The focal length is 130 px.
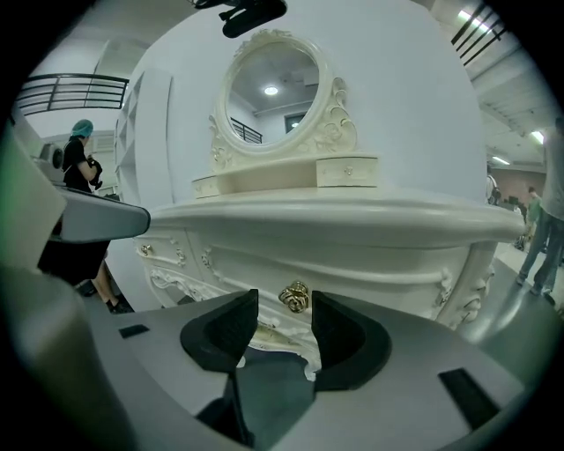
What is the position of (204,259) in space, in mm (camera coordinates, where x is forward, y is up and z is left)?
(176, -48, 117)

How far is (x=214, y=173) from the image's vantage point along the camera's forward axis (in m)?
0.448

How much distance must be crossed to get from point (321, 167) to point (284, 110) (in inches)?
166.89

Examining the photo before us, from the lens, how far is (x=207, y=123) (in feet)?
1.694

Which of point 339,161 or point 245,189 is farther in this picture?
point 245,189

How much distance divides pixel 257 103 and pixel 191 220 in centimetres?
488.1

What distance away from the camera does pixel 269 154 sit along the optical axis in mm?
455

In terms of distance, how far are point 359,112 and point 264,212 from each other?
0.510 m

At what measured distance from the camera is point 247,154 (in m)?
0.482

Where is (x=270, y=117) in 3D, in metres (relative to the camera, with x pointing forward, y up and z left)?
(3.289, 3.243, 0.369)

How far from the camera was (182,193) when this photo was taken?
728 millimetres

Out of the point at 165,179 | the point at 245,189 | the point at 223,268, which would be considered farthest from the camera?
the point at 165,179

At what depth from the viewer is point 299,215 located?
0.075 meters

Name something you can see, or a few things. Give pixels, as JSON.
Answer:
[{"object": "small gold rosette knob", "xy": [293, 298]}]

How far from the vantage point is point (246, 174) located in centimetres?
47.8

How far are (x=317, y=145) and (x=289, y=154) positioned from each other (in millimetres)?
102

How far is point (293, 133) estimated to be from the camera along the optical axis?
40.1cm
